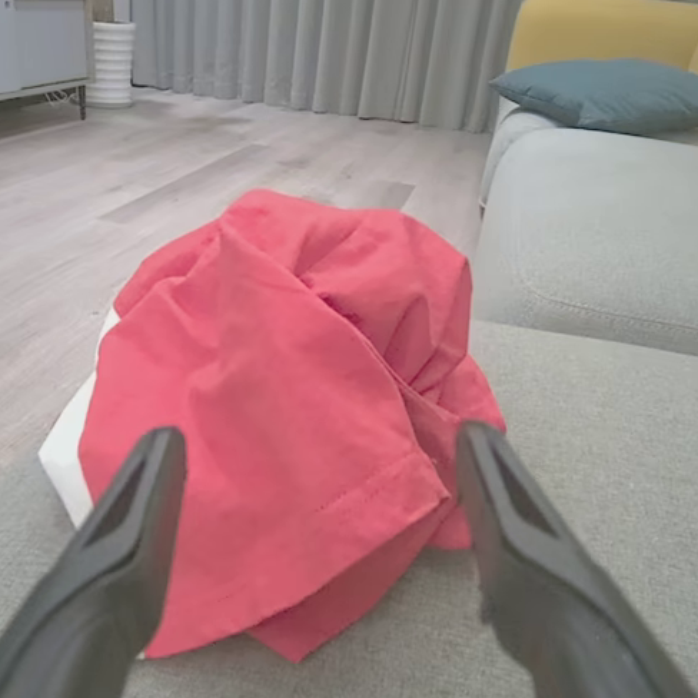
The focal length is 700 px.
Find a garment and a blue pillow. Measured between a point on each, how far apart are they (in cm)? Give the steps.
Garment: pixel (288, 338), depth ≈ 21.6 cm
Blue pillow: pixel (624, 95), depth ≈ 160.6 cm
Offset in the image plane ≈ 98.2 cm
Depth offset = 160.6 − 21.6 = 139.0 cm
Straight-line distance = √(offset in the image plane² + depth offset²) = √(98.2² + 139.0²) = 170.2 cm
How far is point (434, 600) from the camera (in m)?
0.273
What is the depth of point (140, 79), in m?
3.986
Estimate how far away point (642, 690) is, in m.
0.062
